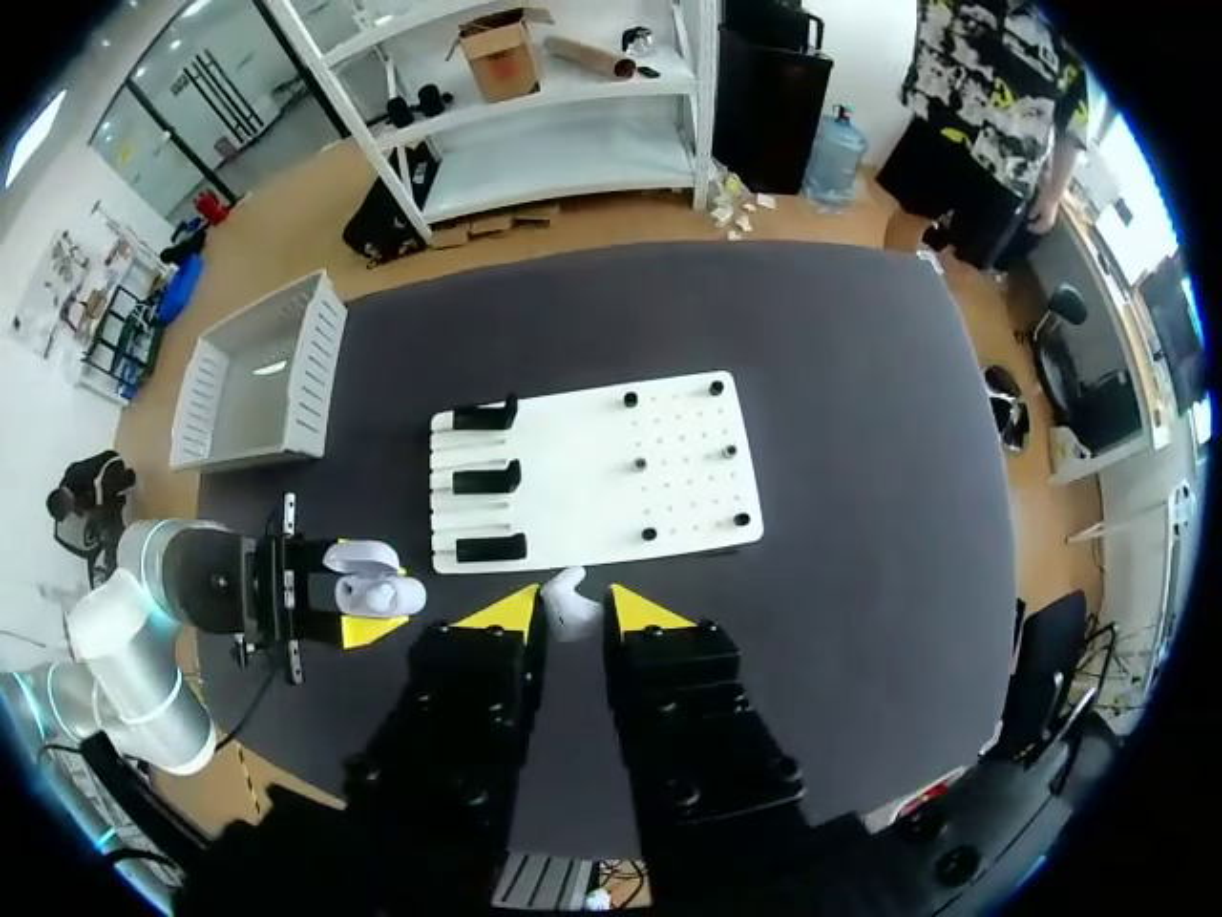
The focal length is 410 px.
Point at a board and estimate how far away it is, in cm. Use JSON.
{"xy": [650, 478], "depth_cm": 34.6}
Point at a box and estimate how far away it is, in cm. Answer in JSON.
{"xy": [258, 373], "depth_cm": 47.0}
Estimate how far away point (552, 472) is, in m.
0.358
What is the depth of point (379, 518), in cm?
37.5
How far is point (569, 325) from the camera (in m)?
0.406
